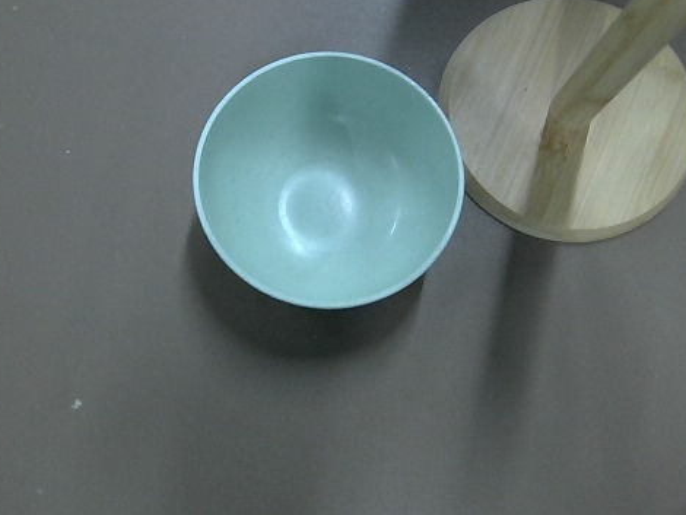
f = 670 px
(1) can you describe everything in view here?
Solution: a pale green bowl sits empty on a plain grey-brown surface, seen from above. next to it, toward the upper right, is a round light wood base with a wooden post rising from it. both cast soft shadows, and there are a few tiny white specks on the surface.
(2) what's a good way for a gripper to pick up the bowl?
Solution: pinch its rim on the side away from the wooden stand, with one finger inside and one outside, and lift straight up.
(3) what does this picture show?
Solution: it shows an empty mint-coloured bowl beside a round wooden stand on a dull grey-brown surface.
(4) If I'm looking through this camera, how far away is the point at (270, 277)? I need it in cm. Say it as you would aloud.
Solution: Thirty-four centimetres
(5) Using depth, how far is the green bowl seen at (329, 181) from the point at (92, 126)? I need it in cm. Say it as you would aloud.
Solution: Fourteen centimetres
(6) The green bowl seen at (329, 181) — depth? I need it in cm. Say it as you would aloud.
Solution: Thirty-eight centimetres
